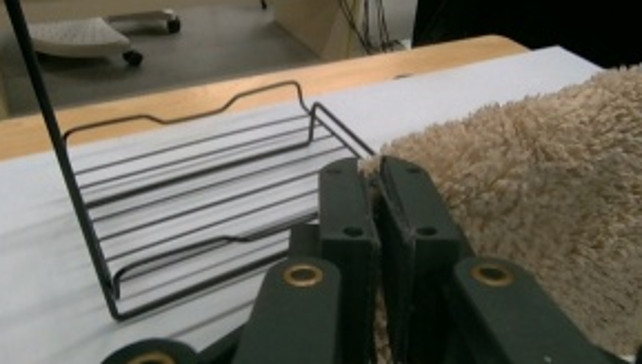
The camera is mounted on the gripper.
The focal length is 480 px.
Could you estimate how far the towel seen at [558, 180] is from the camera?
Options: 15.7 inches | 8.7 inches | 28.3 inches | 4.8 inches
4.8 inches
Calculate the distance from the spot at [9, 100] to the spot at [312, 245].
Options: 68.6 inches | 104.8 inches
68.6 inches
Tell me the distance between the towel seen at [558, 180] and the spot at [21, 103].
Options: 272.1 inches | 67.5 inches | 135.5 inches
67.5 inches
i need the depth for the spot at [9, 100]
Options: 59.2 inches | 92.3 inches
59.2 inches
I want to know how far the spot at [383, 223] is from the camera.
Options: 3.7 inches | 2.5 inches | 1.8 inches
3.7 inches
